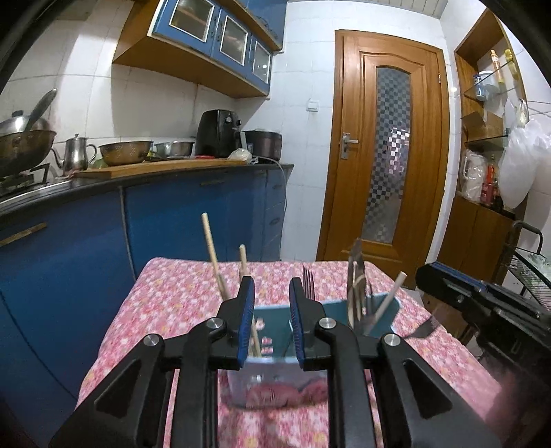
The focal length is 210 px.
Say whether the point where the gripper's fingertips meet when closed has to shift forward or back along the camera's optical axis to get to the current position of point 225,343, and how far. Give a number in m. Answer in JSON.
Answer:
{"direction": "back", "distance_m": 0.059}

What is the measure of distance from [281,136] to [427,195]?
1110mm

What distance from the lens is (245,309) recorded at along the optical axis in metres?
0.095

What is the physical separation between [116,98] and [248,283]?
42.70 inches

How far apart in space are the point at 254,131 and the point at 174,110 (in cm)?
53.2

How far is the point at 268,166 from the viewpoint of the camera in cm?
110.5

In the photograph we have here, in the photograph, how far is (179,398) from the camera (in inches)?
1.66

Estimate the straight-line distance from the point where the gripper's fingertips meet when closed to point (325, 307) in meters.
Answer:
0.103

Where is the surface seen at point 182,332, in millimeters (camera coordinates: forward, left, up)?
(264, 135, -150)

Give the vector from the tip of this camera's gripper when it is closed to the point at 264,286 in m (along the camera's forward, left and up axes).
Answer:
(0.275, 0.020, -0.075)

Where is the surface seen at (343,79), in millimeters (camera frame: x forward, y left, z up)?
(1161, -483, 1061)

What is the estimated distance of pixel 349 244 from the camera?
1.498m

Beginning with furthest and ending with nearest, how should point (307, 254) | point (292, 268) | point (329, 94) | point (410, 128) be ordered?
1. point (307, 254)
2. point (329, 94)
3. point (410, 128)
4. point (292, 268)

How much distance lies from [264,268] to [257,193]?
71.2cm

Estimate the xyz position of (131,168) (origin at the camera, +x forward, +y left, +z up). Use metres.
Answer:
(0.407, 0.343, 0.149)

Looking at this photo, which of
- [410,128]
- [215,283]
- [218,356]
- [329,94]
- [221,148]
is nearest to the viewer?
[218,356]

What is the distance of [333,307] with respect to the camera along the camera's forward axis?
0.205 m

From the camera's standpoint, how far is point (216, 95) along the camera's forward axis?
4.154 feet

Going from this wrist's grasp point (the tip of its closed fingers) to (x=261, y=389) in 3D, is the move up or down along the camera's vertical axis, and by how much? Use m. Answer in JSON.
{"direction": "down", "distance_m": 0.113}

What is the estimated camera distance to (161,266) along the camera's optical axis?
0.420 m

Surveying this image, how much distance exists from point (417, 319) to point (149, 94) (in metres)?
1.362

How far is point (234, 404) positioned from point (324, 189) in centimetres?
145.3

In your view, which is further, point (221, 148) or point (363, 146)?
point (363, 146)

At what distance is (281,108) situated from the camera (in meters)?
1.404

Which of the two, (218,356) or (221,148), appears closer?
(218,356)

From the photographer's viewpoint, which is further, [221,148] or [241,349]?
[221,148]

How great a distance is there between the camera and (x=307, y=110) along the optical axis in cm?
134.6
